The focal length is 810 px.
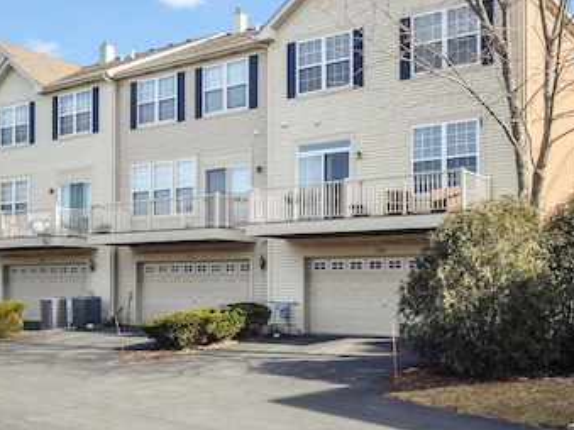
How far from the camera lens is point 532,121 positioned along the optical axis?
19.1 metres

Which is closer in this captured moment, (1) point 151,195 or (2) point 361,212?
(2) point 361,212

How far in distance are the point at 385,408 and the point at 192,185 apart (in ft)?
47.3

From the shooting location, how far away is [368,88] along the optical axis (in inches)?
826

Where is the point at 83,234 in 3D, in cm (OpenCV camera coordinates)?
(-669, 63, 2664)

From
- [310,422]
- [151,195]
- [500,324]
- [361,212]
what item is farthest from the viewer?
[151,195]

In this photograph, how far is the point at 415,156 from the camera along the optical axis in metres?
20.1

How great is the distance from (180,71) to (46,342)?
926 cm

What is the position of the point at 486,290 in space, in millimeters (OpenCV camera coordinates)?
(3212, 1202, 13104)

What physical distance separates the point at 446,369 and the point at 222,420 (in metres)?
4.67

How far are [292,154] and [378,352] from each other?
6775 mm

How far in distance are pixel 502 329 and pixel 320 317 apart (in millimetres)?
9123

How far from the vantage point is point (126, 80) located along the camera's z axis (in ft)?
88.0

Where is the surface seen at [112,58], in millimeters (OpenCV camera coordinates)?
(-6965, -6261, 31931)

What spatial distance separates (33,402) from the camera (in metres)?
12.4

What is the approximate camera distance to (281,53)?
22685 mm

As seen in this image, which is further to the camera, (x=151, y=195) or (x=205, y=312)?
(x=151, y=195)

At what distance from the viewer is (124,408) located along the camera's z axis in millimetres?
11774

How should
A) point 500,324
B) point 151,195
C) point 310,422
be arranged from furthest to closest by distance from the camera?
point 151,195 > point 500,324 > point 310,422

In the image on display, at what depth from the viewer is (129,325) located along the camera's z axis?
2594 centimetres

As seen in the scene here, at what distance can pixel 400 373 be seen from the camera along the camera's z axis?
14.4 metres

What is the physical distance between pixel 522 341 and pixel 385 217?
6.01 meters
